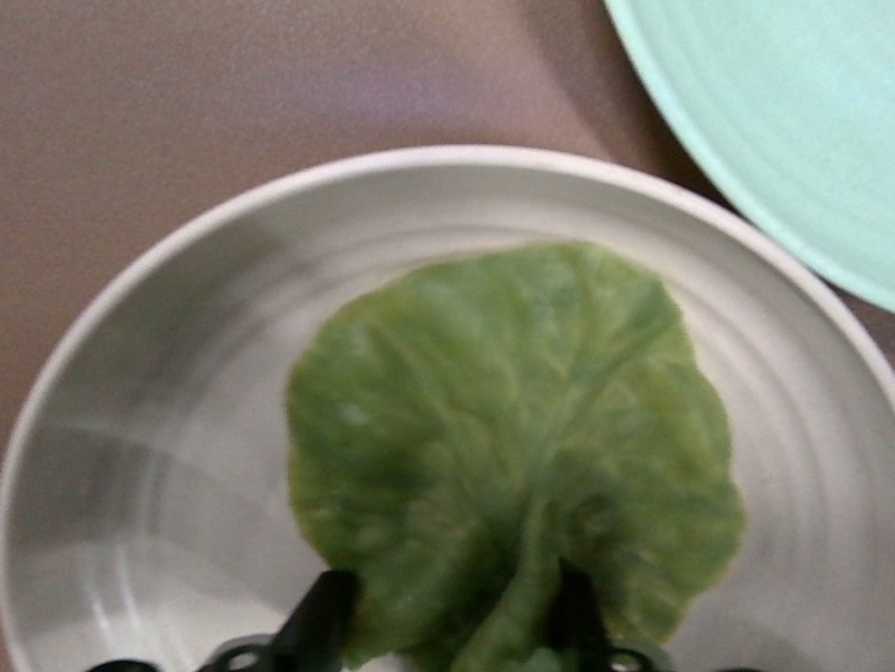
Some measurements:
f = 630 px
Question: Sweeping sideways from the photo's centre, which direction gets you to the beige plate near column 165, row 476 before you hit the edge, left or right?
Answer: left

Question: Where would the beige plate near column 165, row 476 land, bottom or top, once the image is given a quarter-turn counterclockwise?
Answer: bottom

